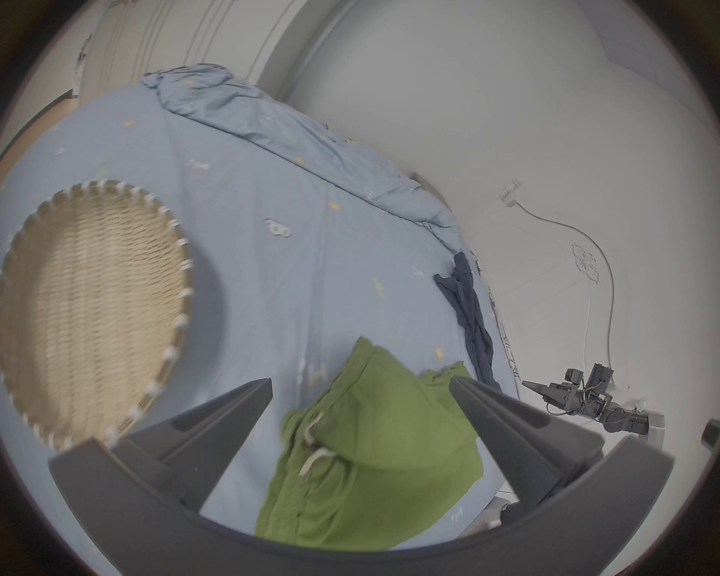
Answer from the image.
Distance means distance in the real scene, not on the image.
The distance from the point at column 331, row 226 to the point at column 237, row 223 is 0.202 meters.
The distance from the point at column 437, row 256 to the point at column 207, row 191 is 0.758 meters.
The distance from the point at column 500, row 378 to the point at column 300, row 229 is 0.856 meters.
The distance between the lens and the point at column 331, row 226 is 0.423 meters.
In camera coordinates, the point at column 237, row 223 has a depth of 0.279 meters.
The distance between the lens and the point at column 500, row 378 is 0.619 meters.
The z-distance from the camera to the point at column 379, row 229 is 0.554 meters.
